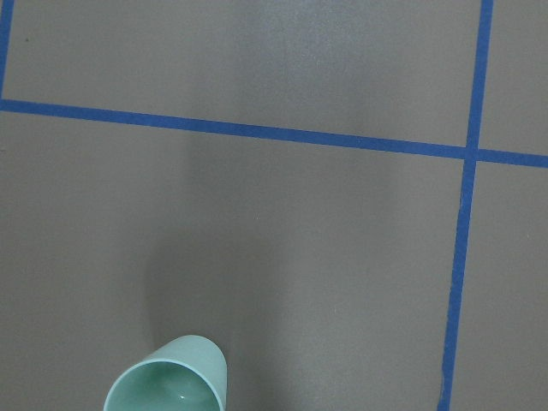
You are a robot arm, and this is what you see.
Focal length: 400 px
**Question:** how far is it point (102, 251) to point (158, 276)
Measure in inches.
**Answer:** Approximately 2.1 inches.

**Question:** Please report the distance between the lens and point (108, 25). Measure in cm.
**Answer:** Approximately 33.3 centimetres.

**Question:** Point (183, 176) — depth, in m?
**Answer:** Approximately 0.330 metres.

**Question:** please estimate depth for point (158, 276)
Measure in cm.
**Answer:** Approximately 33.0 centimetres.

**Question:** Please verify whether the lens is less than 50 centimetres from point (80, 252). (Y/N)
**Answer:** Y.

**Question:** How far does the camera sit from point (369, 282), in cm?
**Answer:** Approximately 32.7 centimetres.

